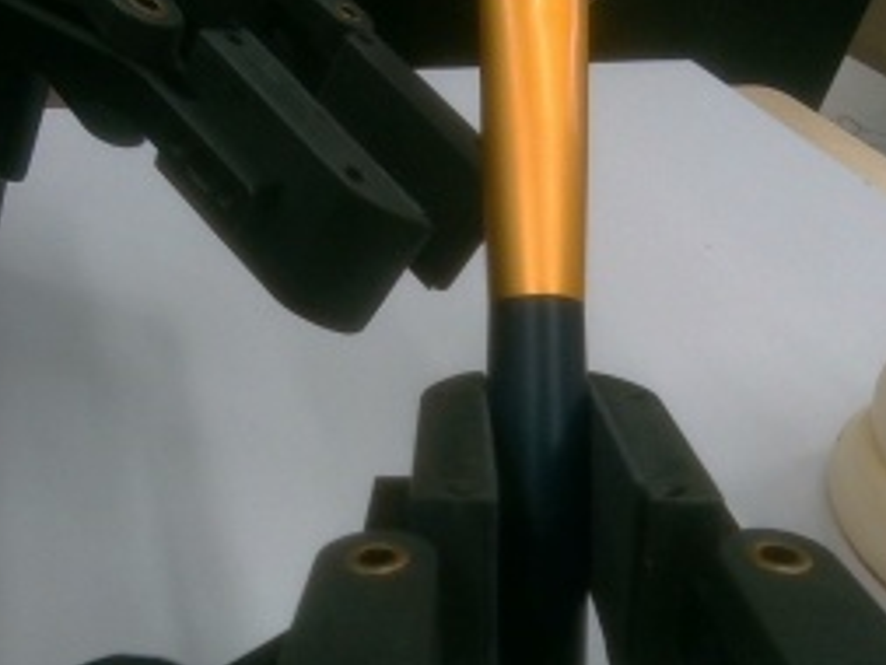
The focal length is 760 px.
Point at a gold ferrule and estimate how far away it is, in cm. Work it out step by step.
Pixel: (530, 113)
Edge pixels: (485, 133), (583, 133)
Size in pixels = 583 - 485 = 98 px
True size ~ 1.2 cm
Distance from the camera = focal length * true size / size in pixels = 760 * 1.2 / 98 = 9.3 cm
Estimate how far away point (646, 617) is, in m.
0.074
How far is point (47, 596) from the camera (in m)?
0.210
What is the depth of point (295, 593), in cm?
22.1
